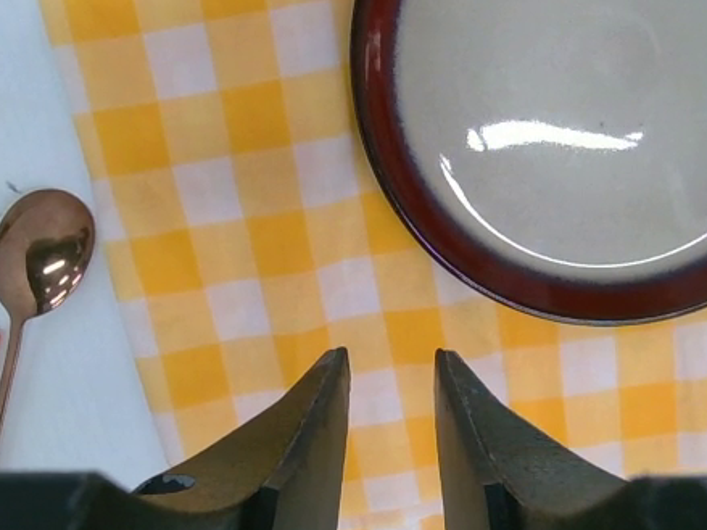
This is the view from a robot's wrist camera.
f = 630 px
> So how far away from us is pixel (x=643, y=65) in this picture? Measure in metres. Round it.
0.24 metres
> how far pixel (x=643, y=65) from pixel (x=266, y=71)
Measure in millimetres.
147 millimetres
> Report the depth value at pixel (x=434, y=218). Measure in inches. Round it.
10 inches
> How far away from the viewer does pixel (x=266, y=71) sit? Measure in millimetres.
256 millimetres
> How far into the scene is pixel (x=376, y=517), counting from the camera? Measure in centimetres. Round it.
30 centimetres
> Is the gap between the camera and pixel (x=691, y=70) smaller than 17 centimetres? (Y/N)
N
